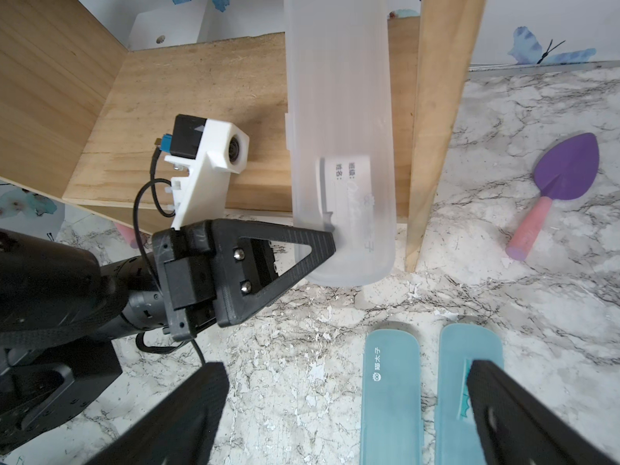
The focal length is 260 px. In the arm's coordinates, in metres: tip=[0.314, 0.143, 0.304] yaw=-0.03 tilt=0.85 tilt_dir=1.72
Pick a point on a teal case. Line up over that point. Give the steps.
Teal case: pixel (390, 390)
Spot straight below the gripper: (379, 349)
Error right in the image: about 0.012 m
Error up in the image: about -0.046 m
Image right, in the arm's axes = (cos(yaw), sin(yaw)) = (cos(-0.03), sin(-0.03)) = (1.000, -0.030)
Image up, in the arm's axes = (-sin(yaw), cos(yaw)) = (0.030, 1.000)
Move = error right * image right + error up * image up = 0.012 * (1.000, -0.030) + (-0.046) * (0.030, 1.000) = (0.011, -0.046) m
Goal = tip + move = (0.314, 0.143) + (0.011, -0.046) = (0.325, 0.097) m
Length of the move = sqrt(0.011^2 + (-0.046)^2) = 0.047 m
Lined up already (within 0.02 m)? 0.047 >= 0.02, so no
